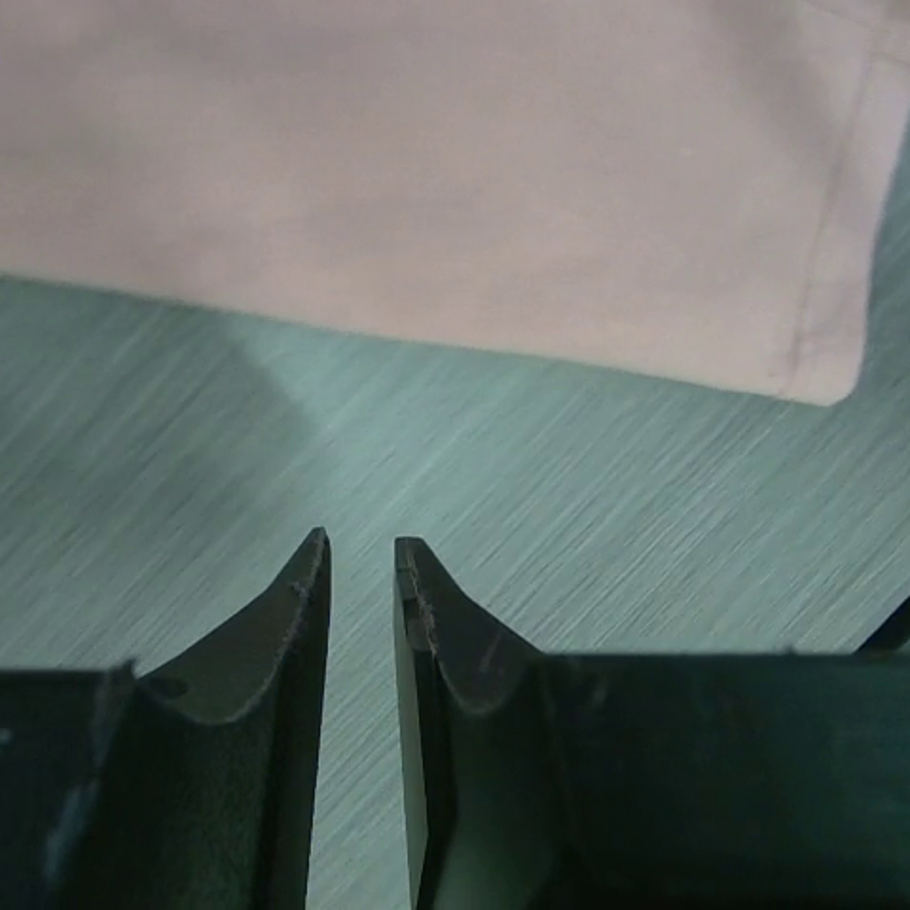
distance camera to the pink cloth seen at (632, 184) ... 213 mm
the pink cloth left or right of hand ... right
